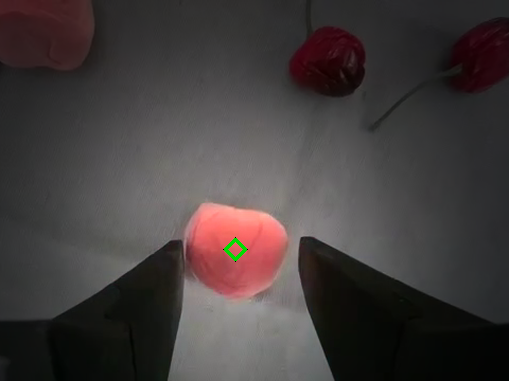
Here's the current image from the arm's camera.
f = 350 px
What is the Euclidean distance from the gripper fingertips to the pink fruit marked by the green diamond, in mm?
5 millimetres
